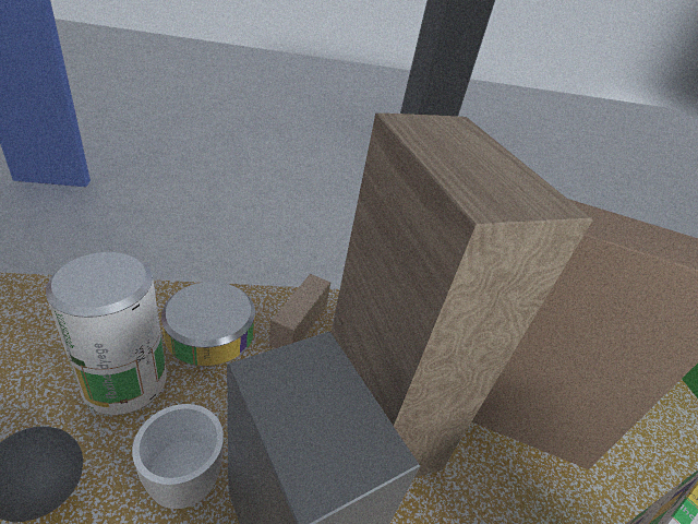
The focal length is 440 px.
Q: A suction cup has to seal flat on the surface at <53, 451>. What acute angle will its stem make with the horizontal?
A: 53 degrees
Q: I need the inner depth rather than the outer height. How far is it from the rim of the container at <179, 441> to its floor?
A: 3.9 cm
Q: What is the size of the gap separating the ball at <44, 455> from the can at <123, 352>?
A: 3.3 cm
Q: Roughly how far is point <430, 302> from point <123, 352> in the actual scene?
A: 22.4 cm
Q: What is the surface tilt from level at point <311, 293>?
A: 0 degrees
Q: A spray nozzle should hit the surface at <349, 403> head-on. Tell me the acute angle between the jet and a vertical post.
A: 0 degrees
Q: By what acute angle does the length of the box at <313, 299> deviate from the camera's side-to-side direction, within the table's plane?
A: 67 degrees
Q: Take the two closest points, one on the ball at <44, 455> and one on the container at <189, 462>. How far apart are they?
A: 3.4 cm
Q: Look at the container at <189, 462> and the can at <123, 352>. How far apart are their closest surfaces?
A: 3.8 cm
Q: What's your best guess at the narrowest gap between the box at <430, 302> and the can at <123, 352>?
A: 14.3 cm
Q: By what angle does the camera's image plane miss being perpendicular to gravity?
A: 52 degrees
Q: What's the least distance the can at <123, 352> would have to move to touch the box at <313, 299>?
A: 9.6 cm
